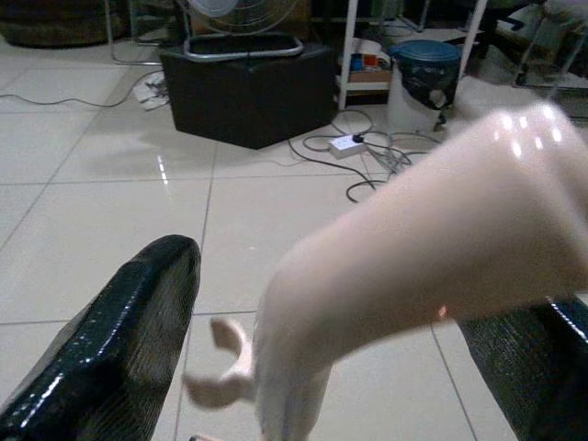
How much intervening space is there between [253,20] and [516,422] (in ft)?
4.097

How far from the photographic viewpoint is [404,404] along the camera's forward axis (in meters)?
0.678

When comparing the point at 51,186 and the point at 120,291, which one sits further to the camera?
the point at 51,186

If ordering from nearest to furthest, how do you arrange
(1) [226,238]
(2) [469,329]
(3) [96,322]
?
(3) [96,322] → (2) [469,329] → (1) [226,238]

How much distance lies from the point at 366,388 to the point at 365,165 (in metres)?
0.717

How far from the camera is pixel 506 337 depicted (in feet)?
0.237

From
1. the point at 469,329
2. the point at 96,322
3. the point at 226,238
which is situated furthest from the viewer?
the point at 226,238

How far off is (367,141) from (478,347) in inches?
51.49

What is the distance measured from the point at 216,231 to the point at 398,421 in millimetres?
597

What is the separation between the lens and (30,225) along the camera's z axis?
1.007 m

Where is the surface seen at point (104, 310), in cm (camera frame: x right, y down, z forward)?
(-3.1, 1.6, 6.2)

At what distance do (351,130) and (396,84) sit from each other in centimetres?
21.9

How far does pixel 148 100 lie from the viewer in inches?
61.20

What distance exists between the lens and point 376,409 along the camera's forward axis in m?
0.671

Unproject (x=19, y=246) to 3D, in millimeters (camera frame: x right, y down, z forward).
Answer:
(-694, 77, 951)

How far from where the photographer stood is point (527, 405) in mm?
68

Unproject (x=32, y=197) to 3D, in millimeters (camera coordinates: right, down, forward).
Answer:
(-763, -56, 1097)

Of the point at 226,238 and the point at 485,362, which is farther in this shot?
the point at 226,238

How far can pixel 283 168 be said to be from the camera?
119.8 centimetres

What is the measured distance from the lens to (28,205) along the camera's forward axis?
3.504 feet

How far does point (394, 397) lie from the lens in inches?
27.06

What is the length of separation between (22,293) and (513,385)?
1.026 meters
